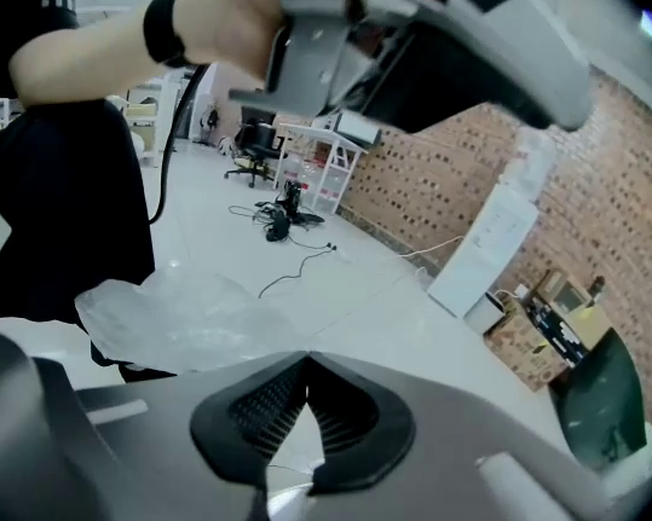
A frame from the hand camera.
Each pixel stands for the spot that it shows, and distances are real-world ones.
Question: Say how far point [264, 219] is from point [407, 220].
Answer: 123.5 cm

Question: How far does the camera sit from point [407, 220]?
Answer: 159.7 cm

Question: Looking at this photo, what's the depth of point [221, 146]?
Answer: 346.2 cm

